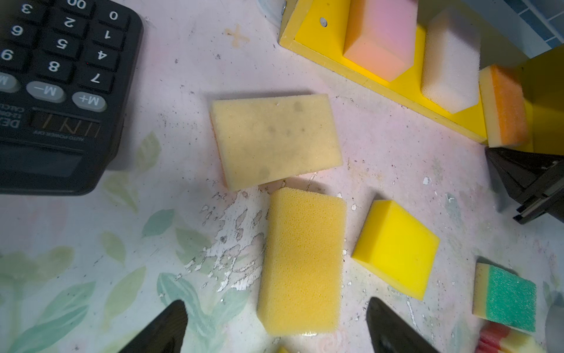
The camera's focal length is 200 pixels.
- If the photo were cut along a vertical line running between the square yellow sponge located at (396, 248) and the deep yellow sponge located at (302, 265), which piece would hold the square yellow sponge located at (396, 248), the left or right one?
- Right.
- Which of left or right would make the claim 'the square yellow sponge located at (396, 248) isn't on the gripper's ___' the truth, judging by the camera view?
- Left.
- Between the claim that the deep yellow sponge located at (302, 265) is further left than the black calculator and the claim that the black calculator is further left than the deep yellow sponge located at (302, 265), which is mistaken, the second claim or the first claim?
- The first claim.
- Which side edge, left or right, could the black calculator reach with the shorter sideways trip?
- Left.
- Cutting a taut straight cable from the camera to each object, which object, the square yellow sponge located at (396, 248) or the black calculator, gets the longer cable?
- The square yellow sponge.
